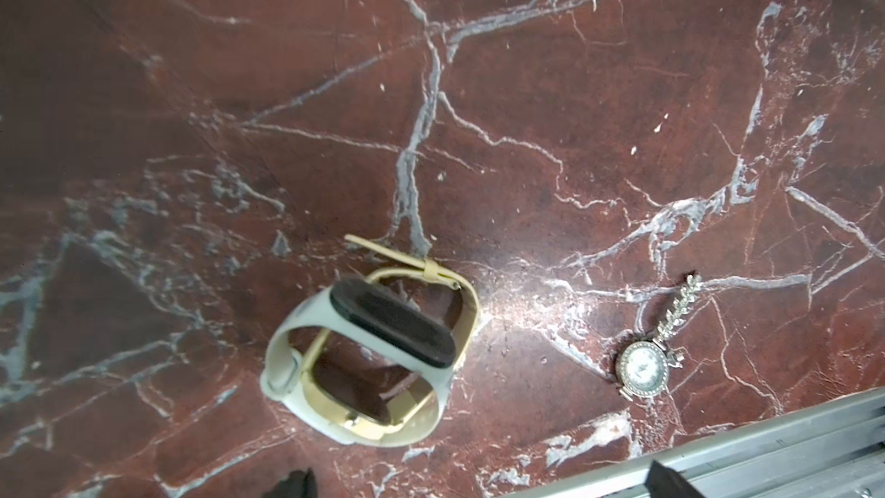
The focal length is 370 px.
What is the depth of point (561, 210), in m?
0.17
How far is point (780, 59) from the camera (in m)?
0.18
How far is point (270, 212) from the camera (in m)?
0.13
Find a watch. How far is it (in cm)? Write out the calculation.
Position in the image: (357, 309)
Edges: (290, 312), (452, 378)
Apparent size = sqrt((452 - 290)^2 + (378 - 312)^2) = 175 px
Real size ≈ 5.6 cm
Depth = focal length * real size / apparent size = 370 * 5.6 / 175 = 11.8 cm
